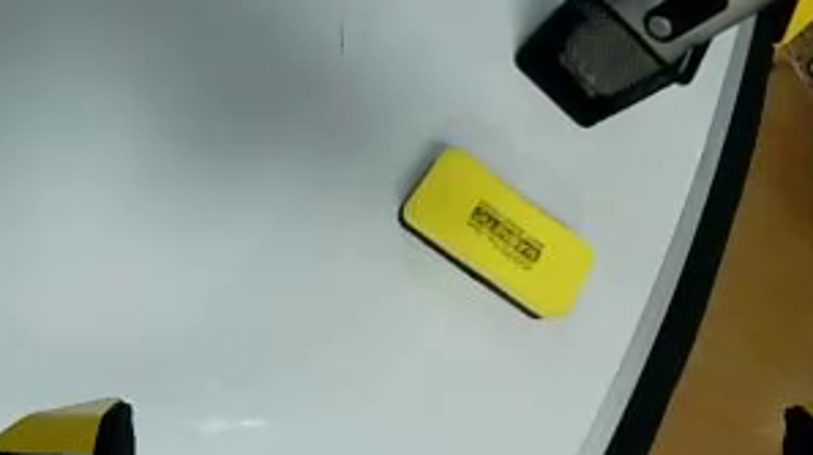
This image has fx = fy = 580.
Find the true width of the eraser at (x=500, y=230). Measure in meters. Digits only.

0.054

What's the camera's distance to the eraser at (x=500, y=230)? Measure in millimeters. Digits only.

313

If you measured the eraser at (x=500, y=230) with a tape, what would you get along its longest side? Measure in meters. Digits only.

0.113

